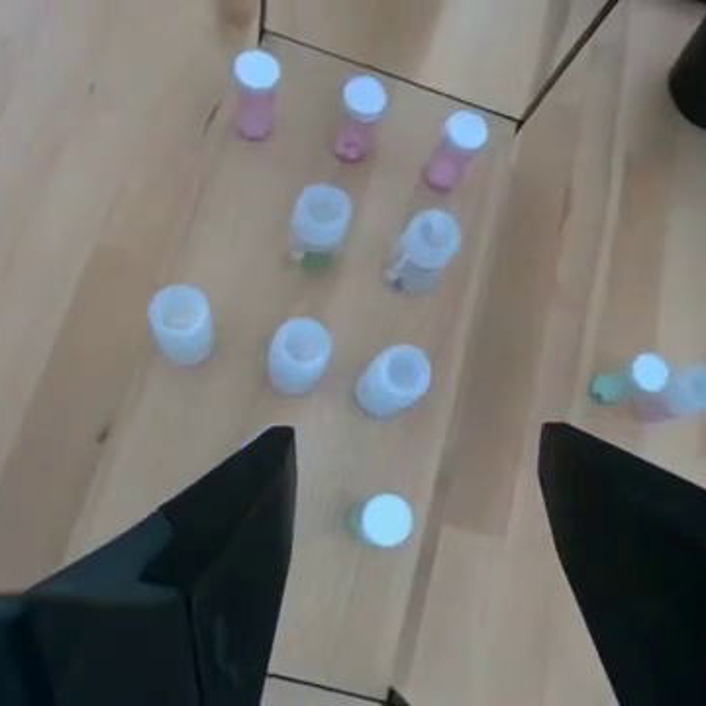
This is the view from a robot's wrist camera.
How far does the hand need to go straight ahead to be even with the pink medicine bottle seen at (255, 67)? Tell me briefly.
Close to 319 mm.
left or right of the gripper, the pink medicine bottle seen at (255, 67)? Tell me briefly.
It's left for the pink medicine bottle seen at (255, 67).
